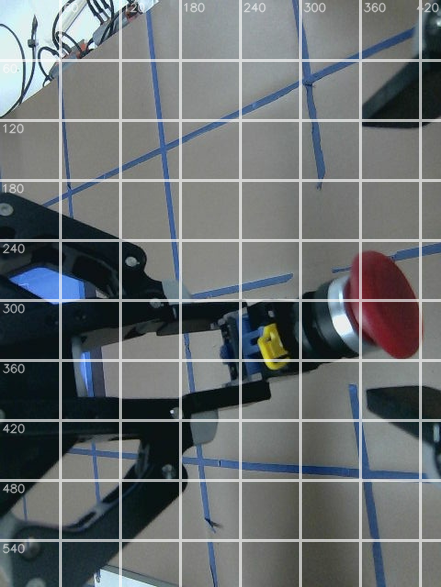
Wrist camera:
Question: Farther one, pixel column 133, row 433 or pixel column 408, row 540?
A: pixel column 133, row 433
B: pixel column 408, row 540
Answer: B

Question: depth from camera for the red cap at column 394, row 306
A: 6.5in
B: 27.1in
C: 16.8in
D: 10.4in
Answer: A

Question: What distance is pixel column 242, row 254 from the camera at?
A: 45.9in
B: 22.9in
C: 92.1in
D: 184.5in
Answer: B

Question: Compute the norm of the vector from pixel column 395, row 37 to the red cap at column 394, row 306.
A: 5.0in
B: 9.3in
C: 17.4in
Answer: C

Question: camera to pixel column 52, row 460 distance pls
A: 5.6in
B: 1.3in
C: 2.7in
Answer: A

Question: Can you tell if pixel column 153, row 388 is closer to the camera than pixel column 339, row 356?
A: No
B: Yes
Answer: A

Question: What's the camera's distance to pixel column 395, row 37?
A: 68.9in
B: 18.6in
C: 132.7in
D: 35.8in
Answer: B

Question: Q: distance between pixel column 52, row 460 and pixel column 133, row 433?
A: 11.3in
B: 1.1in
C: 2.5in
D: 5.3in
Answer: B

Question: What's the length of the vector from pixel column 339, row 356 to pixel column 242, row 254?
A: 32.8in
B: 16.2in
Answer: B

